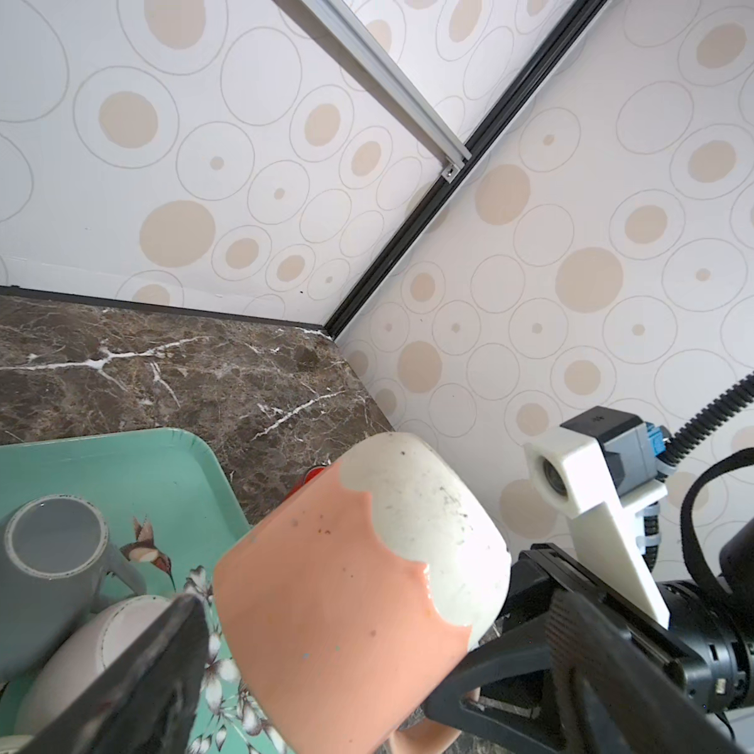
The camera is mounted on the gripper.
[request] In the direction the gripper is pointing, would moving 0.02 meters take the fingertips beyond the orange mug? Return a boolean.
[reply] False
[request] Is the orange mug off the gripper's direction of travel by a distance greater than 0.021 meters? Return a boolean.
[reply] True
